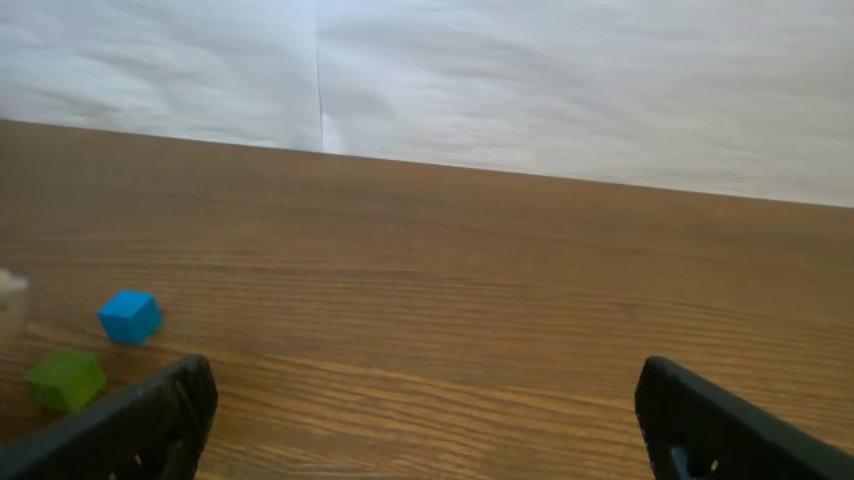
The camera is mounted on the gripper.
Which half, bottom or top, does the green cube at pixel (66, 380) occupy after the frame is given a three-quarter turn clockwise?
Bottom

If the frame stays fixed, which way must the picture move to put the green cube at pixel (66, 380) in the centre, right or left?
Right

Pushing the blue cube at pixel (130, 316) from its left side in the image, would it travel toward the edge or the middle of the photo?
The middle

